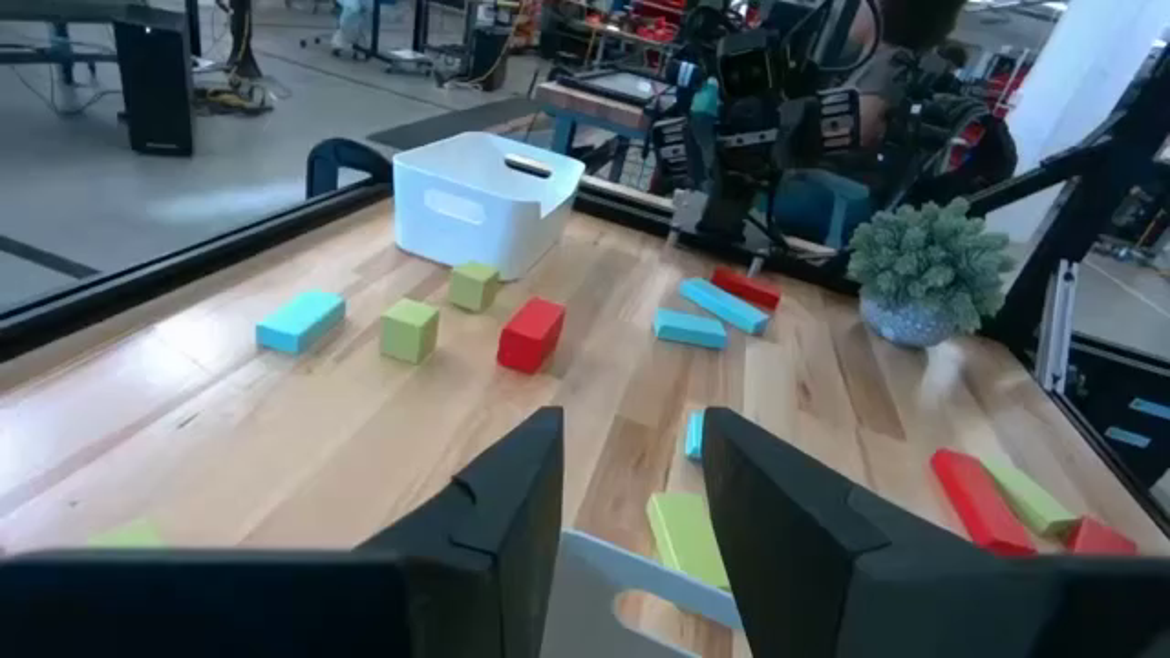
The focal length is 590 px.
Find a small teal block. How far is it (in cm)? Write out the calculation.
Position in the image: (302, 320)
Endpoints: (267, 346), (337, 296)
Size in pixels = sqrt((337 - 267)**2 + (346 - 296)**2) = 86 px
Actual size ~ 5.7 cm
Depth = focal length * actual size / size in pixels = 590 * 5.7 / 86 = 39.1 cm
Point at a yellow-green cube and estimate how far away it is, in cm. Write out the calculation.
Position in the image: (412, 317)
Endpoints: (407, 360), (411, 300)
Size in pixels = sqrt((411 - 407)**2 + (360 - 300)**2) = 60 px
Actual size ~ 4.0 cm
Depth = focal length * actual size / size in pixels = 590 * 4.0 / 60 = 39.3 cm
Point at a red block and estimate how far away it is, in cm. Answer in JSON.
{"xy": [993, 527], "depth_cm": 35.4}
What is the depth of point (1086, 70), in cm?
220.4
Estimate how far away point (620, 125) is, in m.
1.651
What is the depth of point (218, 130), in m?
3.370
